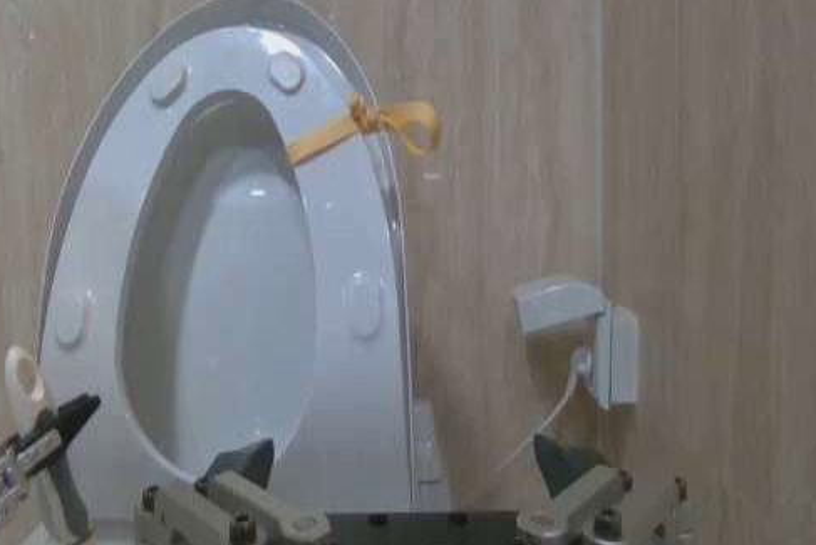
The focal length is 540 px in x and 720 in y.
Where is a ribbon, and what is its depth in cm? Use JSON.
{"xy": [397, 119], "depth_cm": 48.1}
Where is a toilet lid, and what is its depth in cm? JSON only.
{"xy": [222, 295], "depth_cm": 56.4}
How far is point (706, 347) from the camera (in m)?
0.519
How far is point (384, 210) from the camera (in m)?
0.485
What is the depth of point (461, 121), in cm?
80.2
